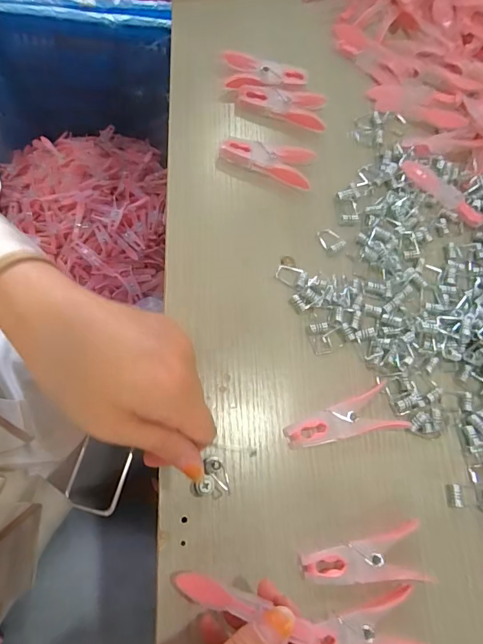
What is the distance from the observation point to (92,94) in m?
0.93

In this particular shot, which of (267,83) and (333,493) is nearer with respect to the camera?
(333,493)

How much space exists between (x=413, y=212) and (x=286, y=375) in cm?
17.9

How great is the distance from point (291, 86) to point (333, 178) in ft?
0.30

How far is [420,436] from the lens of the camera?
30.8 cm

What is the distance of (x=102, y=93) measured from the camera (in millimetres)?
932

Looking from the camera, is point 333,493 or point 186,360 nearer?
point 186,360

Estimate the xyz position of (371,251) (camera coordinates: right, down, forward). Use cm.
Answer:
(9.9, -5.5, 34.9)

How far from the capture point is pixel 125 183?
0.87 m

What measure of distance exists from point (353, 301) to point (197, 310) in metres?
0.12

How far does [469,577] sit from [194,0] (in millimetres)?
521

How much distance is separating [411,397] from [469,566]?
111mm

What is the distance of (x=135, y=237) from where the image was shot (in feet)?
2.73

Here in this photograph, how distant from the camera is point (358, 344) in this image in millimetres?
323

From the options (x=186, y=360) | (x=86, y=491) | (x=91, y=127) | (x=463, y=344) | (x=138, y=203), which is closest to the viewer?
(x=186, y=360)

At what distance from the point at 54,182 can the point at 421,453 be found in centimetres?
83.8

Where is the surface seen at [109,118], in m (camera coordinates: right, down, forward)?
(-0.319, -0.480, 0.974)

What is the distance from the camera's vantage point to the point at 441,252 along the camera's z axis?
370 millimetres

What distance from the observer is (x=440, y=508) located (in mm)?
296

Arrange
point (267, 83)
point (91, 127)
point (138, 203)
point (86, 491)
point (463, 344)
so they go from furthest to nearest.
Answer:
point (91, 127) > point (138, 203) > point (86, 491) > point (267, 83) > point (463, 344)

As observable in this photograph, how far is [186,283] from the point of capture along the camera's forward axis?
0.31 m

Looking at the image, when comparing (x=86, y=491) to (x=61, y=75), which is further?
(x=61, y=75)

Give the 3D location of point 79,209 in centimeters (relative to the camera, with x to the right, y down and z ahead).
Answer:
(-33.4, -22.7, 82.5)
